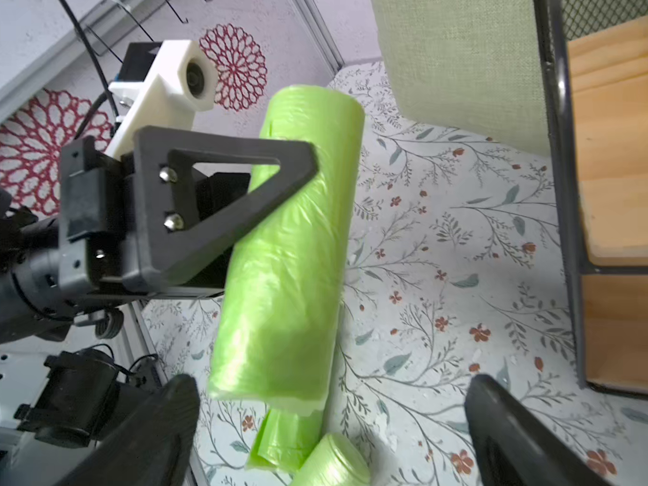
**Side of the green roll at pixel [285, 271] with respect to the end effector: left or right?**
left

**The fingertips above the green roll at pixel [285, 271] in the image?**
no

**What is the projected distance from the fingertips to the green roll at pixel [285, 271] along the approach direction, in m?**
0.041 meters

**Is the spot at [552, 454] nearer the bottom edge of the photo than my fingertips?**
yes

